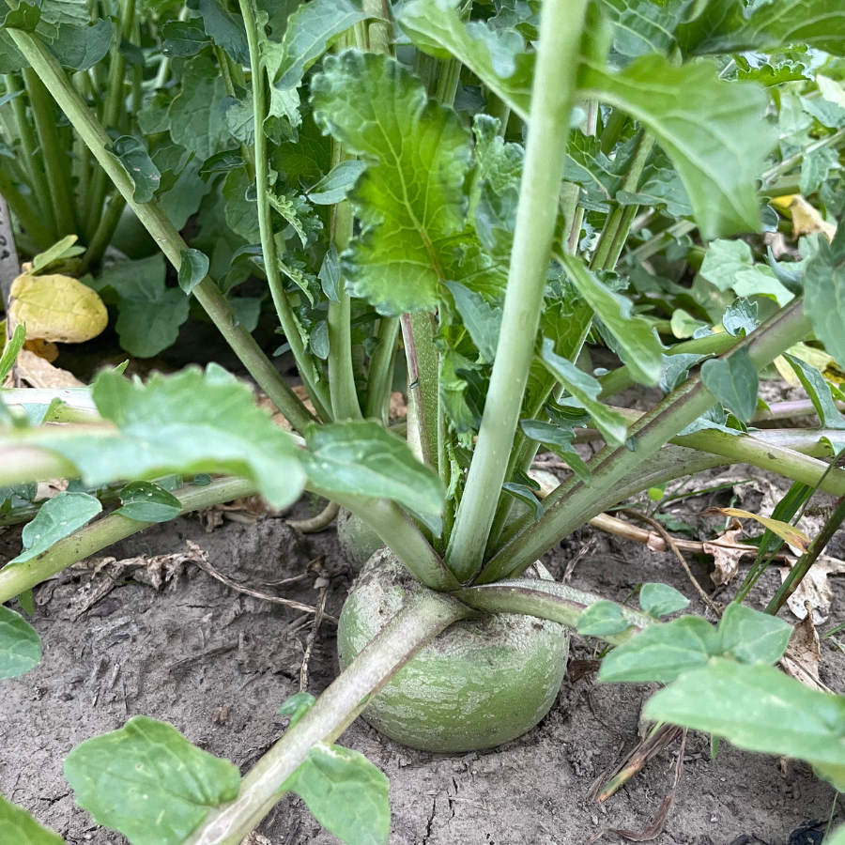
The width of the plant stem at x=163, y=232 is 11 mm.
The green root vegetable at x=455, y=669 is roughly 97 mm across.
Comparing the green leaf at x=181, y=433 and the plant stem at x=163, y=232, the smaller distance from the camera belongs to the green leaf.
